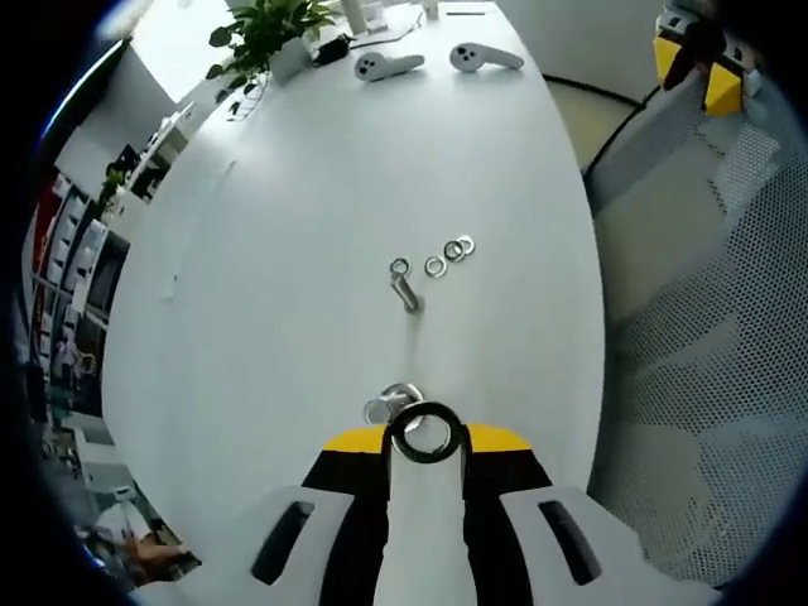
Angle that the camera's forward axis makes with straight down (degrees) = 22°
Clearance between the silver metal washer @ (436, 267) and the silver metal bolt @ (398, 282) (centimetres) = 3 centimetres
